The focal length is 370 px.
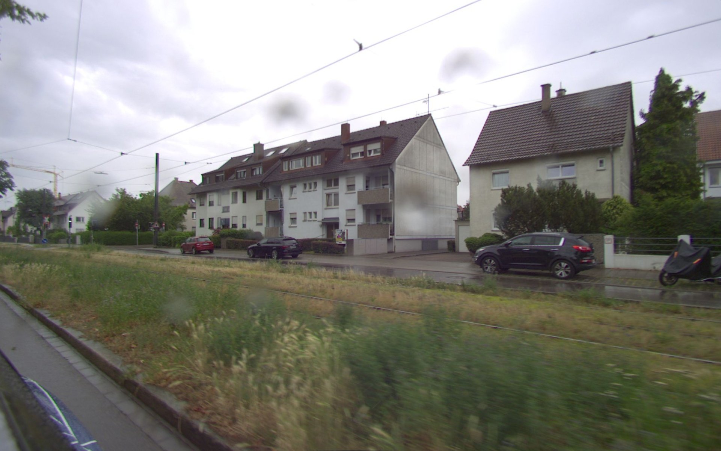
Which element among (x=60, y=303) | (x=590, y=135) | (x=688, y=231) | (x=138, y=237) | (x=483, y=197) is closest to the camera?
(x=60, y=303)

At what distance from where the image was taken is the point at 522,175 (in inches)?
918

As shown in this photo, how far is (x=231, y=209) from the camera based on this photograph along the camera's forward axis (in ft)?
143

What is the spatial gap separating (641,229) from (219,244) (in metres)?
34.0

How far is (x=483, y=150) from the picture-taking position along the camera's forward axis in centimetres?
2619

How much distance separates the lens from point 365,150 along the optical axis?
32.2m

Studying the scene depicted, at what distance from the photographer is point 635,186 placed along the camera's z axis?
23.5 metres

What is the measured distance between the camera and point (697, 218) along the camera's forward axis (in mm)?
14734

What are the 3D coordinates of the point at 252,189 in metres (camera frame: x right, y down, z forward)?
(-11.52, -3.77, 42.12)

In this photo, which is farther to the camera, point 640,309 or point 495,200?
point 495,200

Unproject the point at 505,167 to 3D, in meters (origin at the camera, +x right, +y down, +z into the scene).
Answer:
(9.67, -3.51, 24.04)

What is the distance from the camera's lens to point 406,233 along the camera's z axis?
1205 inches

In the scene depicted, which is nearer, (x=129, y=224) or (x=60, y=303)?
(x=60, y=303)

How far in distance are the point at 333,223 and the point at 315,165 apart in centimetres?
666

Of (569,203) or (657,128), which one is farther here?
(657,128)

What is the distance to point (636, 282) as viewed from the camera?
13.0 meters

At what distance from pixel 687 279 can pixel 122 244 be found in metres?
63.4

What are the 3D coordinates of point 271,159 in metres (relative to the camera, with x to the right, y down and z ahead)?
(-10.22, -7.70, 46.07)

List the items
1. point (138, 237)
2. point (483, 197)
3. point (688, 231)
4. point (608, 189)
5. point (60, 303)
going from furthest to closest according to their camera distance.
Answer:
point (138, 237) > point (483, 197) > point (608, 189) > point (688, 231) > point (60, 303)

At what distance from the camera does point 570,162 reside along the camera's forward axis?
2165 centimetres

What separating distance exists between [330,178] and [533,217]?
20.3m

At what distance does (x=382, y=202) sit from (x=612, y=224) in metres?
15.5

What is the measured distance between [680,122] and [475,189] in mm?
12060
